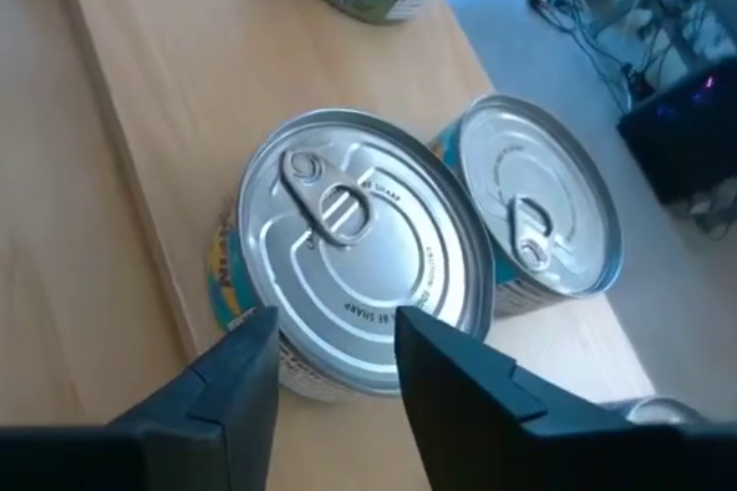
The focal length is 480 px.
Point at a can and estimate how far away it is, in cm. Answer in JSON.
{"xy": [515, 154], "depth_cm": 18.1}
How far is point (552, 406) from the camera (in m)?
0.063
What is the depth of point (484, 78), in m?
0.251
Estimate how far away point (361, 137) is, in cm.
14.9
